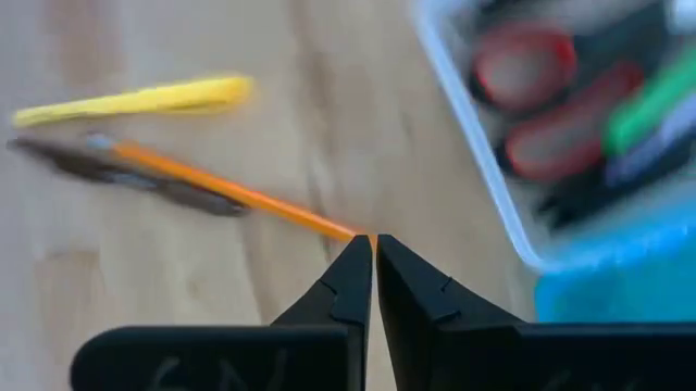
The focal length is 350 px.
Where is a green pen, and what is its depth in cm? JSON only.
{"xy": [638, 114], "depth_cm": 13.9}
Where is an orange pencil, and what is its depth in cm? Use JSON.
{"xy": [126, 150], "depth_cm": 19.1}
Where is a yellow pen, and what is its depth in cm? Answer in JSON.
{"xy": [201, 96], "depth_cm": 17.8}
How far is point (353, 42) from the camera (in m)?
0.17
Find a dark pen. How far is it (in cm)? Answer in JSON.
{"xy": [76, 163], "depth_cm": 19.6}
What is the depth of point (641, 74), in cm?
14.5
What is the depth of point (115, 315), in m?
0.20
